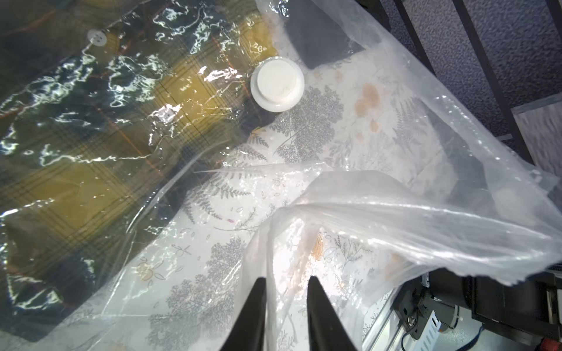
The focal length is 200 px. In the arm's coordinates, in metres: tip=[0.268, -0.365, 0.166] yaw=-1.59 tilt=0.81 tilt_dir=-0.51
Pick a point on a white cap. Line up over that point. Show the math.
White cap: at (278, 98)
Spot straight below the gripper: (226, 249)
Offset right in the image: about 0.029 m
Offset up in the image: about 0.145 m
Image right, in the arm's axes = (cos(yaw), sin(yaw)) = (cos(-1.59), sin(-1.59)) = (-0.019, -1.000)
Image up, in the arm's axes = (-sin(yaw), cos(yaw)) = (1.000, -0.019)
Move = offset right * image right + offset up * image up = 0.029 * (-0.019, -1.000) + 0.145 * (1.000, -0.019) = (0.144, -0.032) m
Target = tip + move = (0.268, -0.365) + (0.144, -0.032) = (0.412, -0.397) m
Length of the move = sqrt(0.144^2 + (-0.032)^2) = 0.148 m
Already lined up (within 0.02 m)? 0.148 >= 0.02, so no
